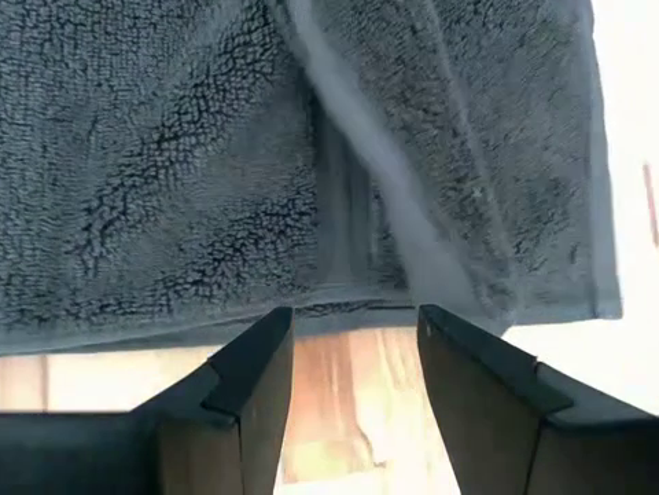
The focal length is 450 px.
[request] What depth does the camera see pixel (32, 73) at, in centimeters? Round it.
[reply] 15
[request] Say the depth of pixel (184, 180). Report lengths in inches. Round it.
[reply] 6
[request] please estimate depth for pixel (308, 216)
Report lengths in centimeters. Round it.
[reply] 16
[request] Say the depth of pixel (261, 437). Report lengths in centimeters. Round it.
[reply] 7
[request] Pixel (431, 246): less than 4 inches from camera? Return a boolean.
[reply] False
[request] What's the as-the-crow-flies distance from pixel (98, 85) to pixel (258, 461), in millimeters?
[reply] 139
